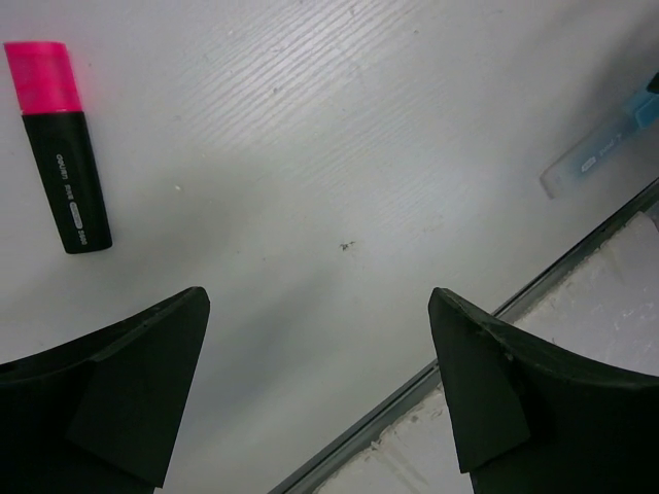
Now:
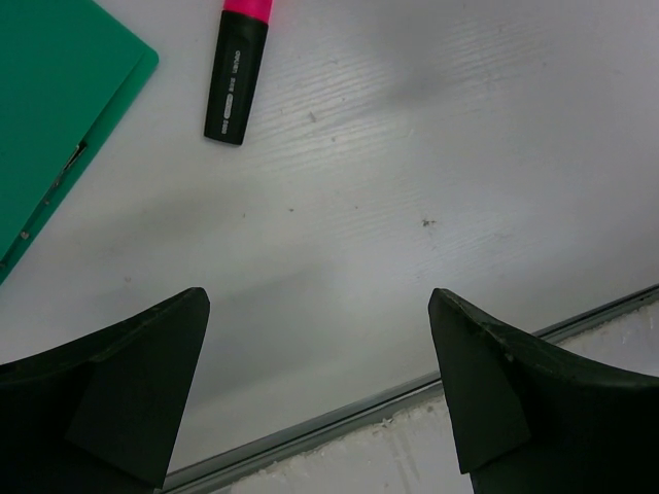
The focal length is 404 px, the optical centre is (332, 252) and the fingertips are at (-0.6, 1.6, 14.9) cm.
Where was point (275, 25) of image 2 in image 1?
[92, 105]
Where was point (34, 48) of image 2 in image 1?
out of view
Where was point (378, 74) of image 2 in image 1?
[231, 114]
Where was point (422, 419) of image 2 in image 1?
[409, 430]
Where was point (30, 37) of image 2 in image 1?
out of view
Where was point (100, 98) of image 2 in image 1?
out of view
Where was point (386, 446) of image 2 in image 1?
[382, 466]
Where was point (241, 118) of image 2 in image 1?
[96, 221]
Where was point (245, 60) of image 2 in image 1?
[71, 160]
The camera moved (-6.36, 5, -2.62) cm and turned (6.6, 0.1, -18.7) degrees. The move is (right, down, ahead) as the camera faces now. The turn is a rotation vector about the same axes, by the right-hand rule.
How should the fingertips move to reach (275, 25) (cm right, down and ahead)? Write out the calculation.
Same point in image 1: (92, 105)
Lens distortion: small
Corrected for the turn = (92, 105) rotated by (-6.6, -0.1, 18.7) degrees = (152, 90)
Parallax in x = 152 - 275 = -123 px
Pixels from centre = 152 - 332 = -180 px
Depth = (focal length * move right - pixels from centre * move ahead) / parallax = (404 * (-6.36) - (-180) * (-2.62)) / (-123) = (-2569.44 - 471.6) / (-123) = -3041.04 / (-123) = 24.7 cm
Right of the camera ~ -3.5 cm
Down from the camera ~ -14.1 cm
From the fingertips = (right, down, depth) - fingertips = (-3.5, -14.1, 24.7) - (-0.6, 1.6, 14.9) = (-2.9, -15.7, 9.8) cm
Would closing now pinch that exact spot? no
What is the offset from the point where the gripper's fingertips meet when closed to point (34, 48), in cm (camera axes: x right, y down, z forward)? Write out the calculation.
Same point in image 1: out of view, so can't triangulate
Depth ~ 22.1 cm
Right of the camera ~ -16.5 cm
Down from the camera ~ -11.3 cm
From the fingertips = (right, down, depth) - fingertips = (-16.5, -11.3, 22.1) - (-0.6, 1.6, 14.9) = (-15.9, -12.9, 7.2) cm
Would closing now pinch that exact spot? no
